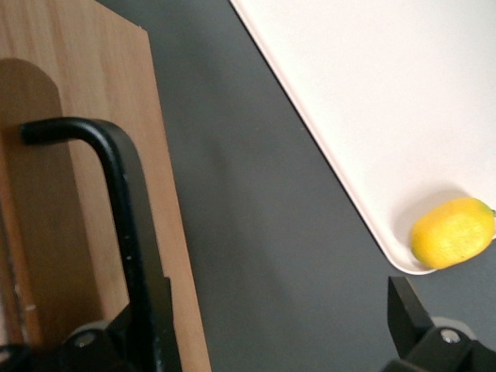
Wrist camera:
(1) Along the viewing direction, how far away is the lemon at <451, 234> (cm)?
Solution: About 32 centimeters.
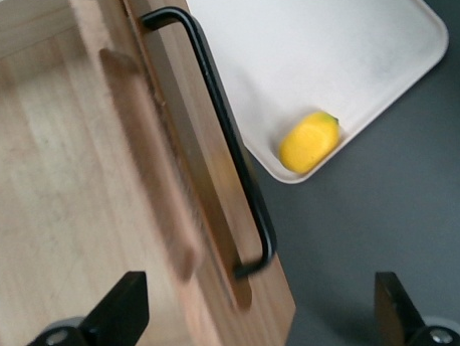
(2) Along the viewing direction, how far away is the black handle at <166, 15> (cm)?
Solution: About 21 centimeters.
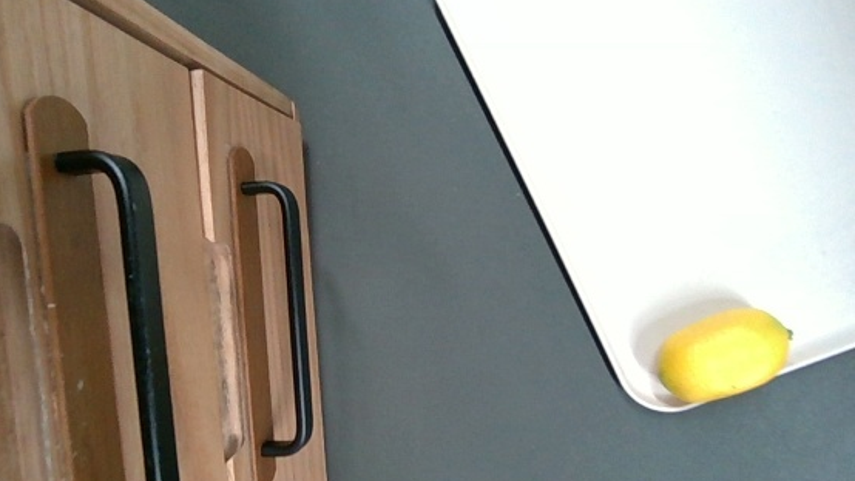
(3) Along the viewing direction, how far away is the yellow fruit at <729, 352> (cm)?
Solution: About 38 centimeters.
